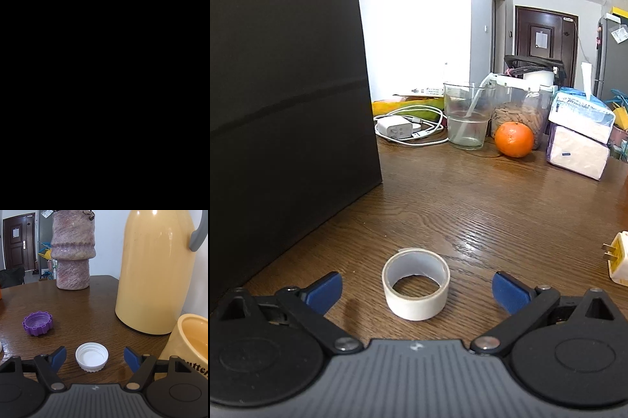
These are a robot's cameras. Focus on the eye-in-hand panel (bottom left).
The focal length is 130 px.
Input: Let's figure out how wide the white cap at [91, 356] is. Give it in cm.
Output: 4.1cm
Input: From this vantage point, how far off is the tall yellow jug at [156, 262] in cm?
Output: 15.6cm
